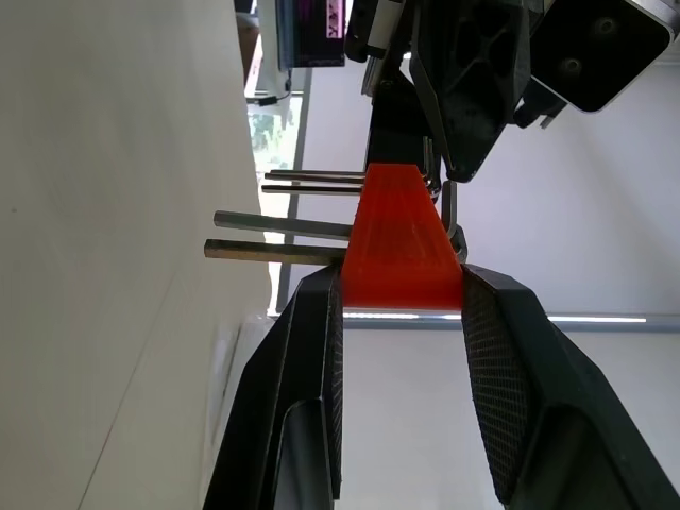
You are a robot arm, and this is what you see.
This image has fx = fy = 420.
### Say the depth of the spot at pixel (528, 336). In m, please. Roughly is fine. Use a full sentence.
The camera depth at the spot at pixel (528, 336) is 0.07 metres.

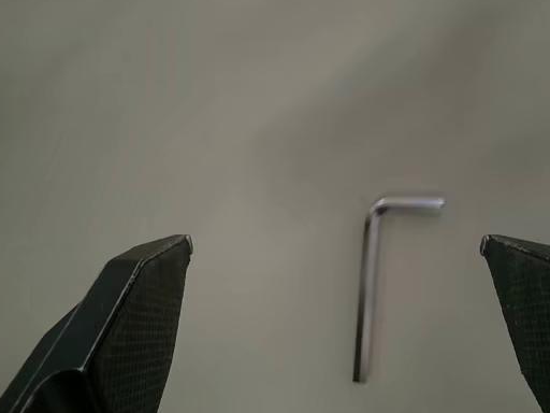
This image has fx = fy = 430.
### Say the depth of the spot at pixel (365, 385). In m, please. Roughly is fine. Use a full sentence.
The camera depth at the spot at pixel (365, 385) is 0.13 metres.

